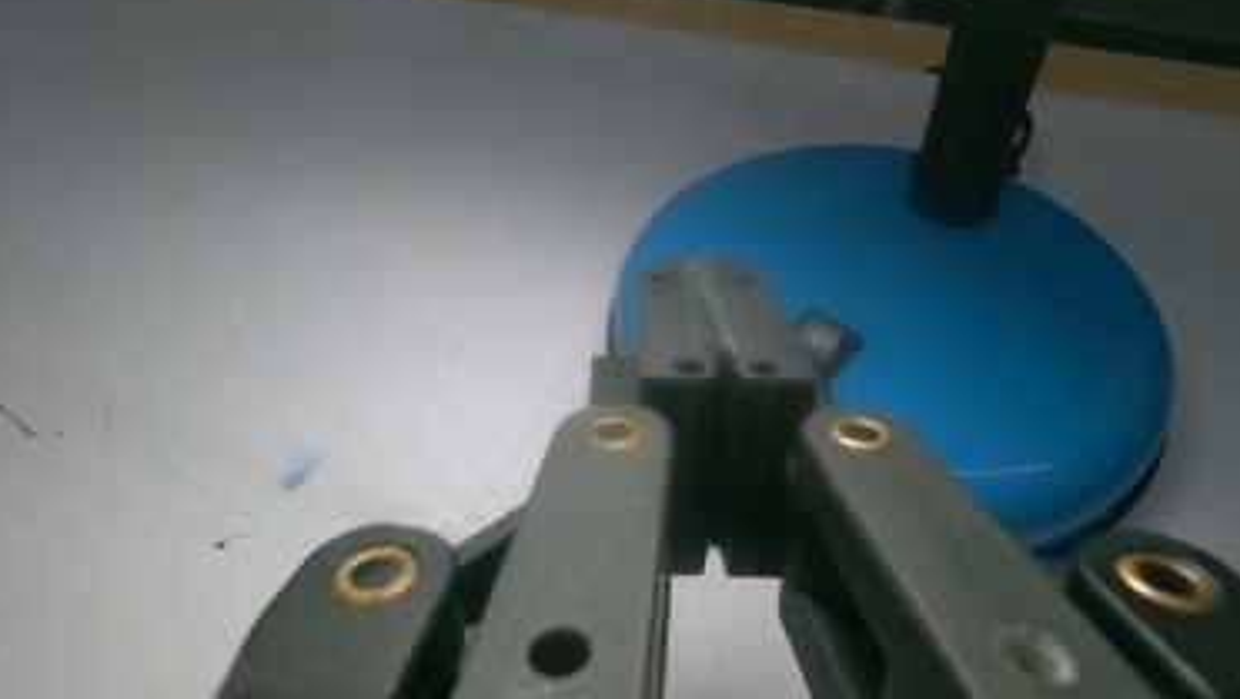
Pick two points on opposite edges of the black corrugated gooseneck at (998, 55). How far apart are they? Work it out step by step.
True size ≈ 2.2 cm
Edges: (952, 43), (1042, 68)
Size in the image = sqrt((1042 - 952)^2 + (68 - 43)^2) = 93 px
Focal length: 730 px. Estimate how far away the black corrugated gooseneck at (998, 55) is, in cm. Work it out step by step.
Distance from the camera = focal length * true size / size in the image = 730 * 2.2 / 93 = 17.3 cm
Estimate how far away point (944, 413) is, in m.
0.157
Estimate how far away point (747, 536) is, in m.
0.080
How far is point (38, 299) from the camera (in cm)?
23.1
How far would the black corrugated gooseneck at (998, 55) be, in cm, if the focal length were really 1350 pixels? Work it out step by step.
Distance from the camera = focal length * true size / size in the image = 1350 * 2.2 / 93 = 31.9 cm
